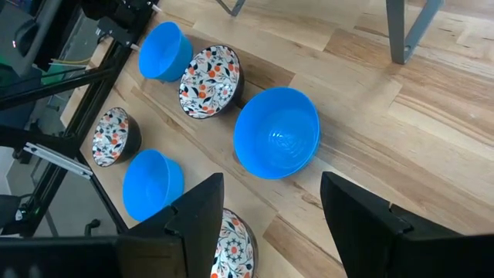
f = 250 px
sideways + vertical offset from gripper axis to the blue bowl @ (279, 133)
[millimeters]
right by 28 millimeters and down by 61 millimeters
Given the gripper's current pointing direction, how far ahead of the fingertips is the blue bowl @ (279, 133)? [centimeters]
24.6 centimeters
